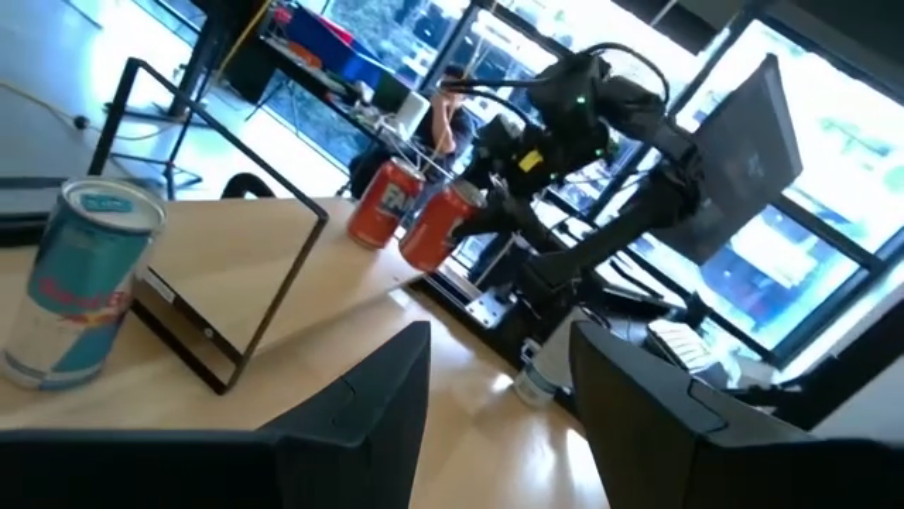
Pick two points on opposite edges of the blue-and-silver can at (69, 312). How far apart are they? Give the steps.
Actual size ≈ 14.2 cm
Edge pixels: (38, 388), (123, 181)
Size in pixels = √((123 − 38)² + (388 − 181)²) = 224 px
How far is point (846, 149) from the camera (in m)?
2.961
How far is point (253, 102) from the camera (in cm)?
360.6
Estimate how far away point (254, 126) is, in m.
3.409
